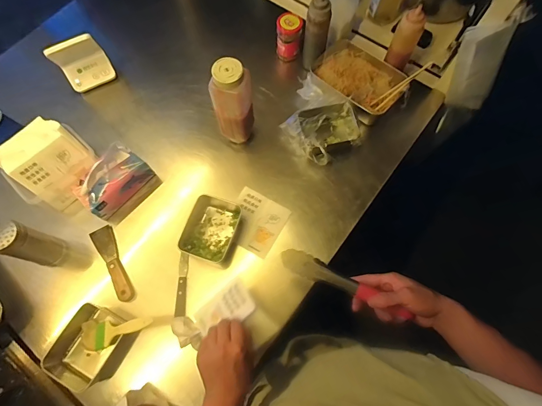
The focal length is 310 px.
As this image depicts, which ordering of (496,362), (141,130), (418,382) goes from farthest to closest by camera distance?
(141,130), (496,362), (418,382)

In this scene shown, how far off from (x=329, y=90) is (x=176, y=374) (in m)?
0.726

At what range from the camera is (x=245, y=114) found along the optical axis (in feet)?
2.174

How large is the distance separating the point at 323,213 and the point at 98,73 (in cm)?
69.4

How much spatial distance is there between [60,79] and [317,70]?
0.675 m

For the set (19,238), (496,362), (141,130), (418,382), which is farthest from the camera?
(141,130)

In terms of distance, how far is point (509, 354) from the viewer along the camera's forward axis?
43.7 centimetres

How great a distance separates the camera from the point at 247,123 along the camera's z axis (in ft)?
2.383

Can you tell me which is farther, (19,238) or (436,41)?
(436,41)

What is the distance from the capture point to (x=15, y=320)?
64.5 cm

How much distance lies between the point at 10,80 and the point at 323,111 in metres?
0.762

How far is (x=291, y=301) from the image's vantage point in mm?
670

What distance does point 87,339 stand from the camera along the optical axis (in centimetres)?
63.3

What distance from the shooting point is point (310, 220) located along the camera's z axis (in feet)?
2.422

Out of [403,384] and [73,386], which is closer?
[403,384]

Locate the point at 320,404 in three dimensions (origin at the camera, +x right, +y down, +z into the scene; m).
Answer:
(0.051, 0.208, 0.323)

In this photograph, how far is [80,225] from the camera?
29.86 inches

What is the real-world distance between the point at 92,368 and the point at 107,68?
0.722 m

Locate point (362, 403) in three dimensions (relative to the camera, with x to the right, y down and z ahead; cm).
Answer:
(8.7, 19.0, 29.6)

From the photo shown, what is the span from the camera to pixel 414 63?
2.801 ft

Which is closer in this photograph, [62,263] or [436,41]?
[62,263]

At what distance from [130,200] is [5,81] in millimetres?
417

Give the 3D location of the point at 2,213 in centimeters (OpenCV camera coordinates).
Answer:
(-65.9, 2.7, 77.0)
